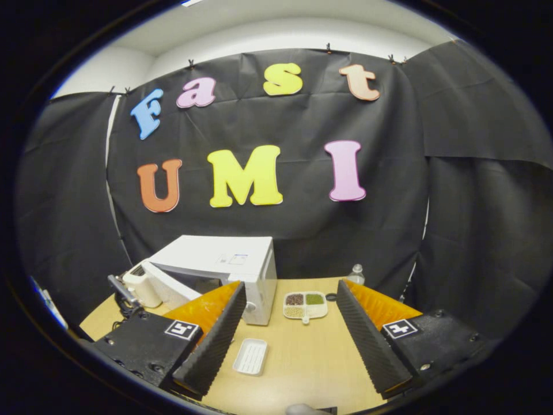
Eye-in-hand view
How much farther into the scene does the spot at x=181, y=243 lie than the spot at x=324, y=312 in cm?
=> 17.0 centimetres.
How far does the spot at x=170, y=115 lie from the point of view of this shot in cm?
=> 77.3 centimetres.
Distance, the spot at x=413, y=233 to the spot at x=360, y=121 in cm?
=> 69.2 centimetres.
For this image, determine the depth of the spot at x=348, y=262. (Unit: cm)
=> 84.2 centimetres.
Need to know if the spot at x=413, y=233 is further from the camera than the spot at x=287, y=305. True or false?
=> True.
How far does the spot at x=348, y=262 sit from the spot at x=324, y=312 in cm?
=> 39.1 centimetres.
